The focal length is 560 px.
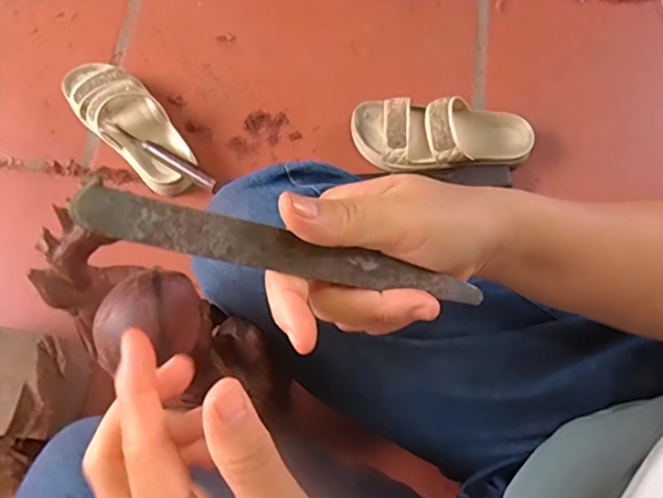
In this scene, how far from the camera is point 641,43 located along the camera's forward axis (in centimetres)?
77.2

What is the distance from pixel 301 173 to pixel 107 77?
1.568 feet

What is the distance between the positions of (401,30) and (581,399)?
0.590 metres

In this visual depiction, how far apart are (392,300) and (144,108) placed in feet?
1.959

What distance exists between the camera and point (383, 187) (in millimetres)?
248

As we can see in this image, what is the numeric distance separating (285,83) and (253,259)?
0.597 metres

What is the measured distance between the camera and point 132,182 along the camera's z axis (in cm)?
72.9

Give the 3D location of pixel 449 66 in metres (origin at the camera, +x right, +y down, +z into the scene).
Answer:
(0.162, -0.251, 0.772)

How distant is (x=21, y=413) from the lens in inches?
21.75

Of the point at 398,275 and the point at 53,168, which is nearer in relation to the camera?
the point at 398,275

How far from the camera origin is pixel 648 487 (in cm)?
25.6

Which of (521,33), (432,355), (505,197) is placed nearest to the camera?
(505,197)

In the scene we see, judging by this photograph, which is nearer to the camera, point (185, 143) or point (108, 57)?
point (185, 143)

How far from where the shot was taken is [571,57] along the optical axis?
0.780 metres

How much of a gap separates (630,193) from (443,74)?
0.290m

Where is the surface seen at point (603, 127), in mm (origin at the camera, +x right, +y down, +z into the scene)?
(360, -161, 743)

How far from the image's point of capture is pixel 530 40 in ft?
2.581

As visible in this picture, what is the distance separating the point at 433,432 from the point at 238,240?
0.230 m

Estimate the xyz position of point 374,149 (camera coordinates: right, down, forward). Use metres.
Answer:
(0.055, -0.127, 0.716)

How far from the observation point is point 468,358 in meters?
0.356

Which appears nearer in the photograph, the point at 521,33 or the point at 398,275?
the point at 398,275

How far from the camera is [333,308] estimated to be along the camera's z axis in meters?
0.245

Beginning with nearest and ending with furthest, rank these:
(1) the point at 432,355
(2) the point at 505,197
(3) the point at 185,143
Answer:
(2) the point at 505,197 < (1) the point at 432,355 < (3) the point at 185,143
